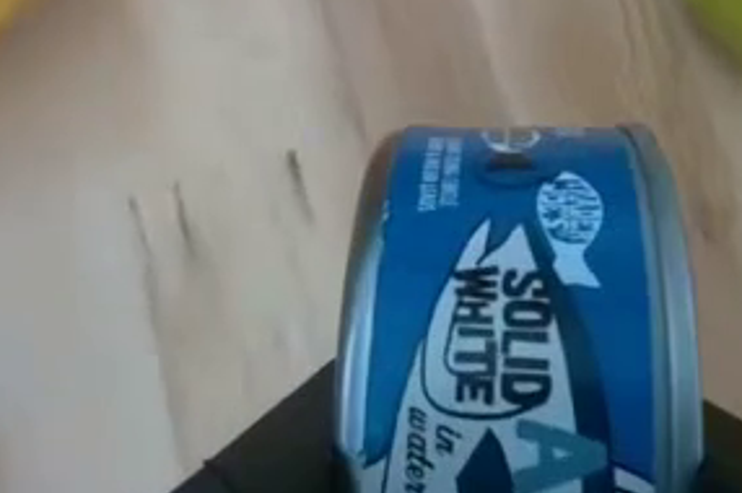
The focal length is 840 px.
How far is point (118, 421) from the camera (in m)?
0.175
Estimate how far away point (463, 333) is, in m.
0.080
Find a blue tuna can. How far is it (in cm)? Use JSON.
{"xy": [525, 421], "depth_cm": 7.6}
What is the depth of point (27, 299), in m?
0.183
